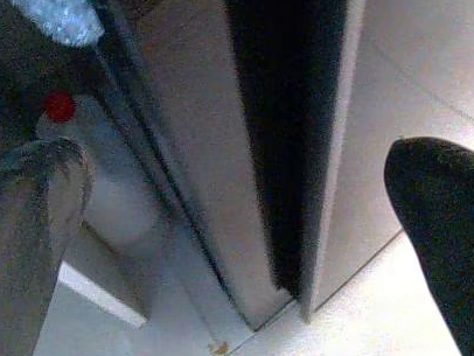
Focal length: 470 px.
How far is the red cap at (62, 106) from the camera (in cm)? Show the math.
Real size ≈ 3.5 cm
Edges: (46, 106), (75, 106)
Apparent size = 75 − 46 = 29 px
Distance from the camera = focal length × real size ÷ apparent size = 470 × 3.5 ÷ 29 = 56.7 cm
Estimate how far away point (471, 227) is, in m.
0.075
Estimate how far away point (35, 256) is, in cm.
7.5
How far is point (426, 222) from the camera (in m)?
0.088
